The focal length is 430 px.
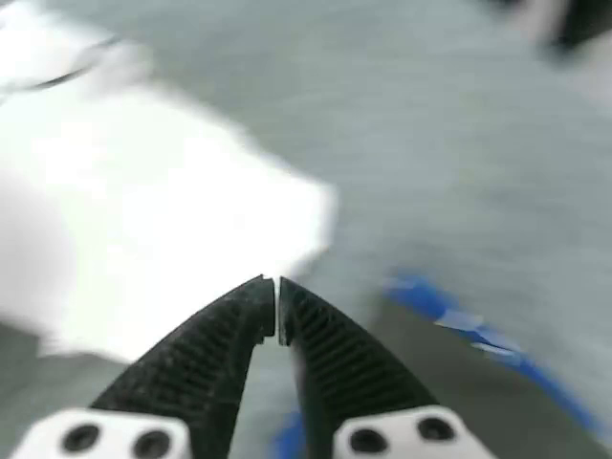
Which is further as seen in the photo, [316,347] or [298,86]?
[298,86]

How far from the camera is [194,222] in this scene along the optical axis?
0.767 ft

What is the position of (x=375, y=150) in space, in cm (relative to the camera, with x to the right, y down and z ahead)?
(4.4, -4.3, 25.4)

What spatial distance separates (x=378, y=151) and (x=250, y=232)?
89mm

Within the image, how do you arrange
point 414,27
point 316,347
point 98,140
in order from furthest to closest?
1. point 414,27
2. point 98,140
3. point 316,347

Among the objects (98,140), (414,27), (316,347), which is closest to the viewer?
(316,347)

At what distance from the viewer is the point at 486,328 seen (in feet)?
0.889

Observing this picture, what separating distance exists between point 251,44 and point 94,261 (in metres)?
0.143

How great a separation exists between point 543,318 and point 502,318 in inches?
1.16

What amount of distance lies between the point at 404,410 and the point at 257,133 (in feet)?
0.608

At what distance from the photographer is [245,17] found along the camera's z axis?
23.8 cm

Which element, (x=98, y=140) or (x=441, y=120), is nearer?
(x=98, y=140)

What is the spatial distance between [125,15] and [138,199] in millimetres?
95

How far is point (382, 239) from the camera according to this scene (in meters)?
0.256

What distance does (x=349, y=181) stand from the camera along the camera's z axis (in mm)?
251

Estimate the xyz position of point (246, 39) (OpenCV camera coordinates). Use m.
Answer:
(-0.029, -0.101, 0.238)

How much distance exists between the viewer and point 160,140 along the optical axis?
23.0cm

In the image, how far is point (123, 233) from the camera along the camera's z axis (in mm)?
227

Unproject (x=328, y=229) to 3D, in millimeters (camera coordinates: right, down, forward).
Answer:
(16, 2, 249)

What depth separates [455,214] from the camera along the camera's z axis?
26.5 cm

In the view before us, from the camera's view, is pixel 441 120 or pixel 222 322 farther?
pixel 441 120

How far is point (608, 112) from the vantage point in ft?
0.937

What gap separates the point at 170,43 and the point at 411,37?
0.138 m
